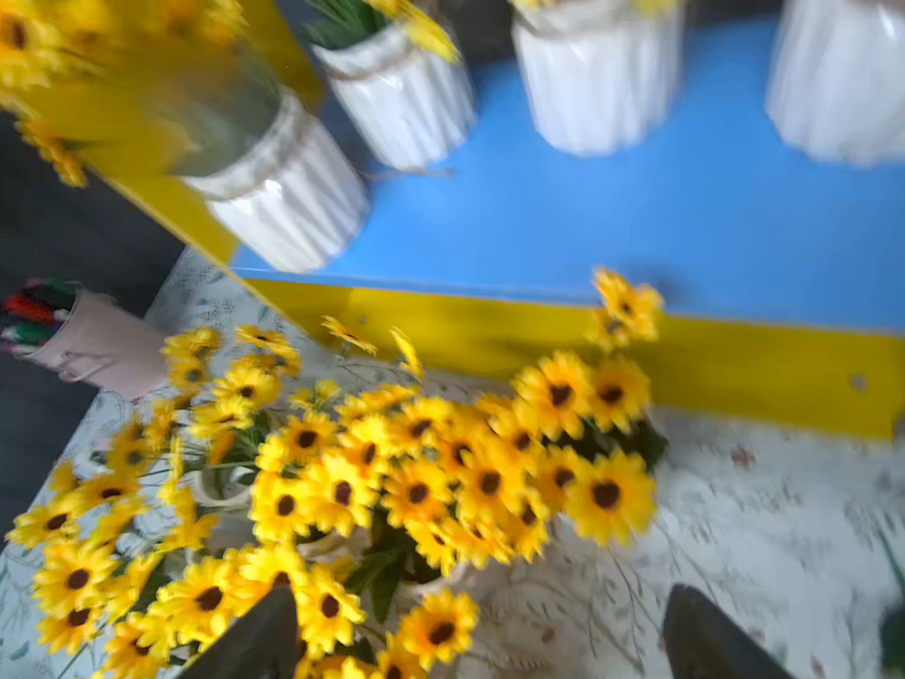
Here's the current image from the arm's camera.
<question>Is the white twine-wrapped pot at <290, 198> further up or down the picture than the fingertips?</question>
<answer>Up</answer>
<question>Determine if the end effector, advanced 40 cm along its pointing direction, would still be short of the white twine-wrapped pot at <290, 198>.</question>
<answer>No</answer>
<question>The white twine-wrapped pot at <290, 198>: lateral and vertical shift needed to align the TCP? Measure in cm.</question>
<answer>13.0 cm to the left, 5.8 cm up</answer>
